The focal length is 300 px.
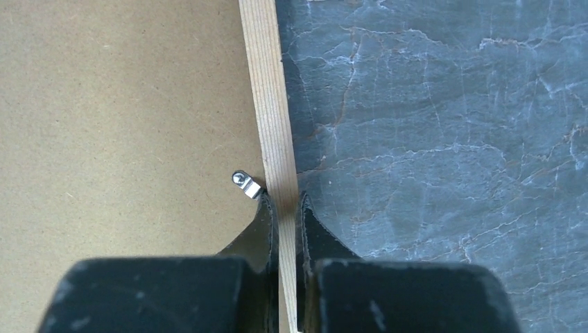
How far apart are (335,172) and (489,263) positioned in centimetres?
12.4

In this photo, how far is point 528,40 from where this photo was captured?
156 mm

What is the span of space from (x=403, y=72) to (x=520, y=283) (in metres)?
0.17

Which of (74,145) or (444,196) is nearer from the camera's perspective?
(74,145)

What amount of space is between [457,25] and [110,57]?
0.544 feet

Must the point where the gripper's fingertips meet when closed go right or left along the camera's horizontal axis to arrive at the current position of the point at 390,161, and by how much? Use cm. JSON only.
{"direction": "right", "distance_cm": 5.6}

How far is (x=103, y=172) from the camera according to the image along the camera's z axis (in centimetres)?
14.2

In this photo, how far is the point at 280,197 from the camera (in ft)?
0.45

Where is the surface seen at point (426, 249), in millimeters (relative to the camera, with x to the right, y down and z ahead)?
(83, 51, 185)

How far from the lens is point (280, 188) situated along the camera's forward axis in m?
0.14

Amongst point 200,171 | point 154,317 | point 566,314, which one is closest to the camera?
point 154,317

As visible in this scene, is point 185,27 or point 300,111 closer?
point 185,27

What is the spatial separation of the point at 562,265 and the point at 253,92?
234 millimetres

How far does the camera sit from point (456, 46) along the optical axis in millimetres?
153

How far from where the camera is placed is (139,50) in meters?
0.13

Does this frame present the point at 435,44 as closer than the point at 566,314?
Yes

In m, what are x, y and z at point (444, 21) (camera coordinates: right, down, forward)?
(0.076, -0.073, 0.149)

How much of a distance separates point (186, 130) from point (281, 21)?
69 millimetres

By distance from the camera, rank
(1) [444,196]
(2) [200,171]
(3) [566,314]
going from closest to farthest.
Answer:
1. (2) [200,171]
2. (1) [444,196]
3. (3) [566,314]

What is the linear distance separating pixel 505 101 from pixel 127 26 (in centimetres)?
19.4

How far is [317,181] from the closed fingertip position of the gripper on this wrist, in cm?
2.3

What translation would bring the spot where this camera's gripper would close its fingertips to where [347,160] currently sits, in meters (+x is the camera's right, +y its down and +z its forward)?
(0.031, -0.021, 0.014)

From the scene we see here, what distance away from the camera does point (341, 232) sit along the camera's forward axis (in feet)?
0.57

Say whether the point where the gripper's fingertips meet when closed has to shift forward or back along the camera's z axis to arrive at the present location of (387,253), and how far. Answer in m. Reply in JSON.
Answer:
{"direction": "forward", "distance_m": 0.033}

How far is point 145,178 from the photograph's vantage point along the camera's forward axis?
14.6 centimetres

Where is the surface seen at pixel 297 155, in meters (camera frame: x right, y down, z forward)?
(0.002, -0.006, 0.159)

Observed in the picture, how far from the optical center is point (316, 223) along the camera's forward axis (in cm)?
10.3
